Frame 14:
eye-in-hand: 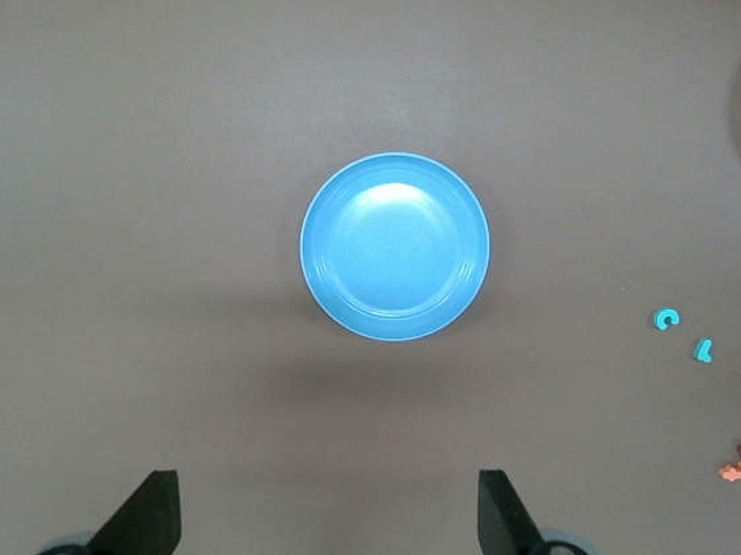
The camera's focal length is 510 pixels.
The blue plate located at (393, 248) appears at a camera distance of 54.9 cm.
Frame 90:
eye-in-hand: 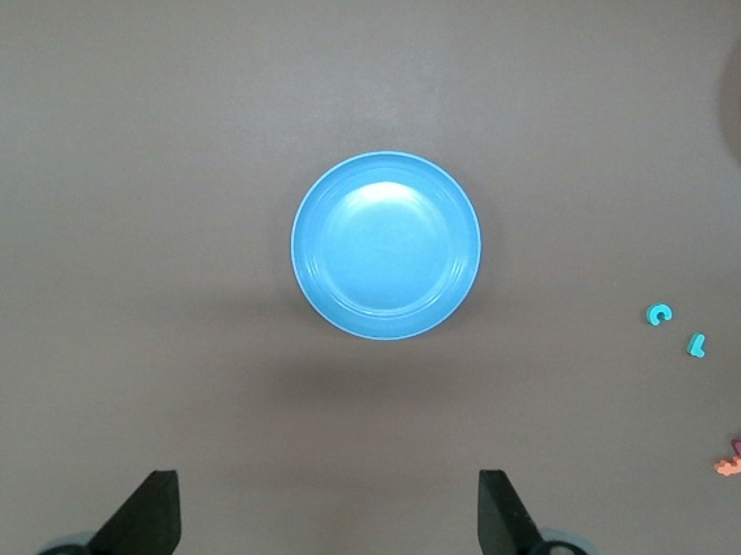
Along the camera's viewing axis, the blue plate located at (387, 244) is 54.8 cm out.
